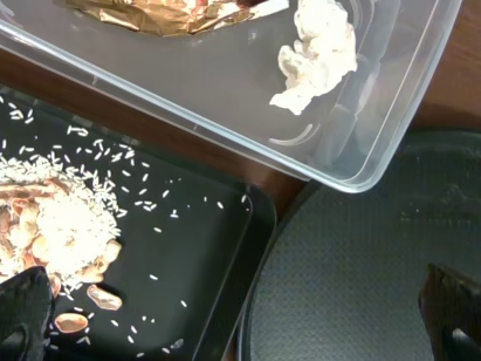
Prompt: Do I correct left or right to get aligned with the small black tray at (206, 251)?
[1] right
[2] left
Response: 2

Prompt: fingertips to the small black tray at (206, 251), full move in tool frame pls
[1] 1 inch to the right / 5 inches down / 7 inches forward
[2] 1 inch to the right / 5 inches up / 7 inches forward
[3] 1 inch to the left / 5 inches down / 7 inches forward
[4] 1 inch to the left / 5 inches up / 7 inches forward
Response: 3

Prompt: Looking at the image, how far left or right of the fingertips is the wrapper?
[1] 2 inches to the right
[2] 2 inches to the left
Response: 2

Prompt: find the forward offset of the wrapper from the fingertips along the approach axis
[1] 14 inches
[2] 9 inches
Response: 2

